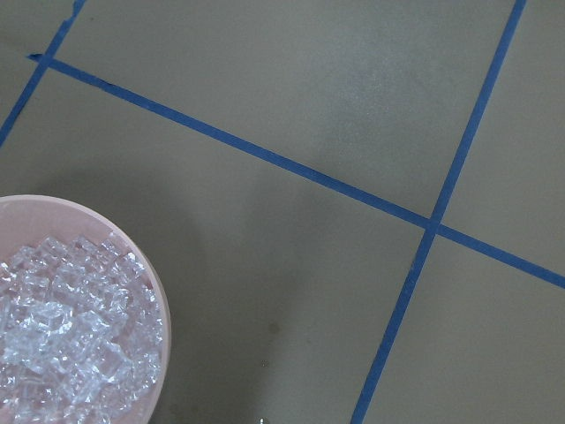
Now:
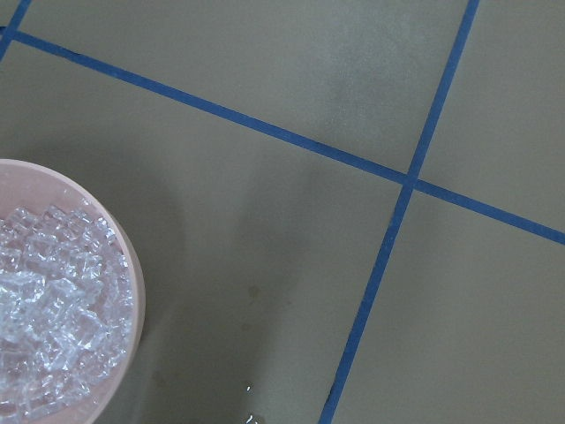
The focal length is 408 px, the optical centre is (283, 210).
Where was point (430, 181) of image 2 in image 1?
[453, 227]
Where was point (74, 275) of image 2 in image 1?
[101, 307]
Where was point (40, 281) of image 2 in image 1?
[68, 313]
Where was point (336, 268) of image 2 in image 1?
[357, 309]
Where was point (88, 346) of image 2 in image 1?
[112, 380]
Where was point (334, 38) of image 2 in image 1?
[362, 80]
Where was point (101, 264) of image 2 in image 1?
[127, 297]
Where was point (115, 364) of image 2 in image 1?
[136, 398]
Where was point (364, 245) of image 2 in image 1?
[385, 287]
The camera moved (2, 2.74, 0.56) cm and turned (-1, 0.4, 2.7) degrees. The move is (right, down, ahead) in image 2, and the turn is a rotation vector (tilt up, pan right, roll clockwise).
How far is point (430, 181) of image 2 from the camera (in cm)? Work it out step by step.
Same point in image 1: (453, 227)
Lens distortion: small
With the camera's turn undone = (453, 227) rotated by (1, -0.4, -2.7) degrees = (450, 212)
Disparity in y = 212 - 181 = 31 px
Pixels from centre = 212 - 210 = 2 px
Depth = (focal length · move down - pixels from centre · move ahead) / disparity = (408 · 2.74 - 2 · 0.56) / 31 = (1117.92 - 1.12) / 31 = 1116.8 / 31 = 36.0 cm
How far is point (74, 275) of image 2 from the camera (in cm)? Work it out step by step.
Same point in image 1: (101, 307)
Lens distortion: small
With the camera's turn undone = (101, 307) rotated by (1, -0.4, -2.7) degrees = (103, 308)
Disparity in y = 308 - 275 = 33 px
Pixels from centre = 308 - 210 = 98 px
Depth = (focal length · move down - pixels from centre · move ahead) / disparity = (408 · 2.74 - 98 · 0.56) / 33 = (1117.92 - 54.88) / 33 = 1063.04 / 33 = 32.2 cm
